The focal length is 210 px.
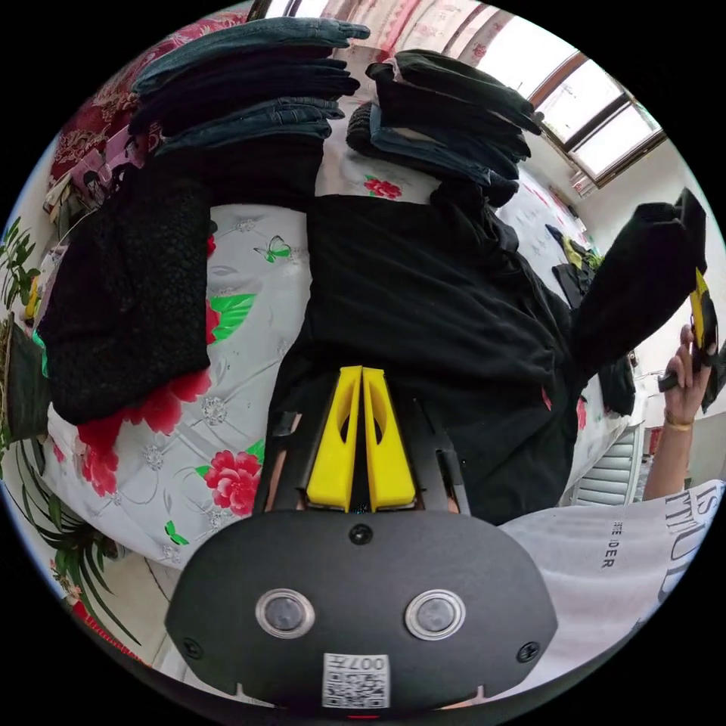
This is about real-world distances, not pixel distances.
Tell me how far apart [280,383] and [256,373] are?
4.3 centimetres

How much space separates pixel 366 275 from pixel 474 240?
284 millimetres

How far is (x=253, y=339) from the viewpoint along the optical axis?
27.8cm

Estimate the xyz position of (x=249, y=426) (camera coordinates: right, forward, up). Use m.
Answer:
(-0.155, 0.255, -0.077)

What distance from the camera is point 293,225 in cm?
33.2

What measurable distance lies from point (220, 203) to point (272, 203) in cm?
11.9

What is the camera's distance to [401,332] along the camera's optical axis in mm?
298

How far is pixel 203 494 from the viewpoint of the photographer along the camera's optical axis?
214 millimetres

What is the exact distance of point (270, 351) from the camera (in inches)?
11.04

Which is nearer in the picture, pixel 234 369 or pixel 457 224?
pixel 234 369

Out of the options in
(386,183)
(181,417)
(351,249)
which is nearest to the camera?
(181,417)

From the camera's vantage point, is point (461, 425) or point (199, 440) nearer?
point (199, 440)

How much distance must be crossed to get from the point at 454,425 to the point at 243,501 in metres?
0.333

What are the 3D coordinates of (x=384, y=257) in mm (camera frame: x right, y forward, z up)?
(34, 328, 186)

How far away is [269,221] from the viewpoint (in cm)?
32.2

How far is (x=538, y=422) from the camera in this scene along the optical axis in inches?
14.11

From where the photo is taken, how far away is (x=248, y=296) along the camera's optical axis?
0.941 feet

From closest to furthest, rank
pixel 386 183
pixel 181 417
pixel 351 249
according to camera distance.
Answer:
pixel 181 417 → pixel 351 249 → pixel 386 183

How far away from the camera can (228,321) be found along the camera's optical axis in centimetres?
27.2

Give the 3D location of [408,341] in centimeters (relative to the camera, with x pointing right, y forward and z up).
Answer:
(6.3, 29.8, 3.9)

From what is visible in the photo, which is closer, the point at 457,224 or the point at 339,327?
the point at 339,327

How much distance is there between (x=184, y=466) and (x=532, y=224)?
135.8 cm

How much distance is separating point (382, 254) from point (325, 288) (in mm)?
124
